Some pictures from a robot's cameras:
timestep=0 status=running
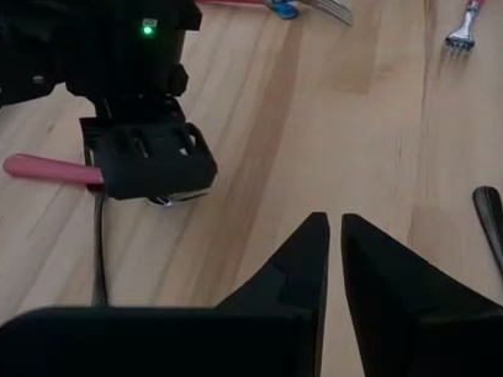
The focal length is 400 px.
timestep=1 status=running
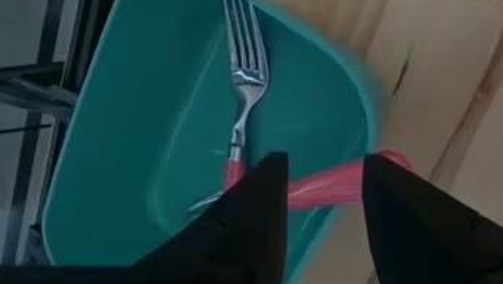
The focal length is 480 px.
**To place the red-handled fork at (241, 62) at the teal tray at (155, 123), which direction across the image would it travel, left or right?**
left

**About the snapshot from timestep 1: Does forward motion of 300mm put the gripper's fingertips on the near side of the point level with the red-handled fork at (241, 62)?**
no

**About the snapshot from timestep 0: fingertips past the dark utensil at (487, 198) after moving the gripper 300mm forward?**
yes

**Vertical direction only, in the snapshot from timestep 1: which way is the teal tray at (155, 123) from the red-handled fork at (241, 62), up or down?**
down

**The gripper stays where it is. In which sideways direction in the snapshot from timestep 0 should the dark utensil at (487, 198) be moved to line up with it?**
left

